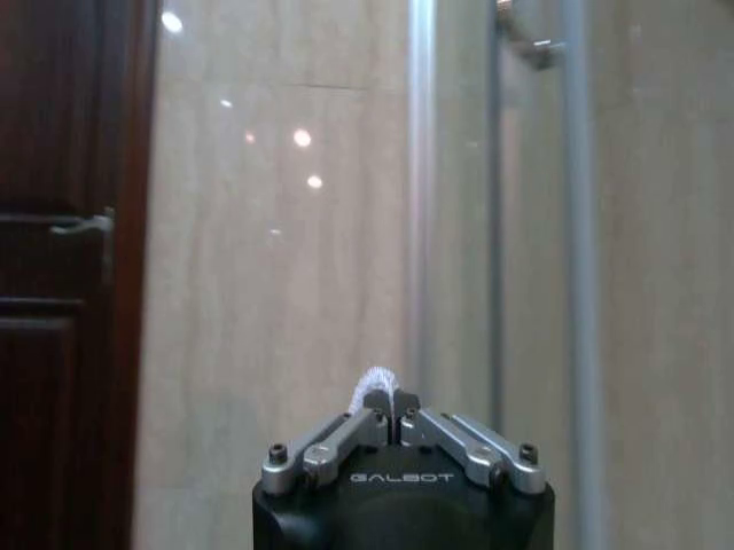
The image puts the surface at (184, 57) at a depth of 79 centimetres.
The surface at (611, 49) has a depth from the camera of 81 centimetres.
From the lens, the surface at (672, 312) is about 78 centimetres away.
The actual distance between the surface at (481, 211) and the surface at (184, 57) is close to 67 centimetres.
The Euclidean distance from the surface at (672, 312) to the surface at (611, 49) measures 44 centimetres.
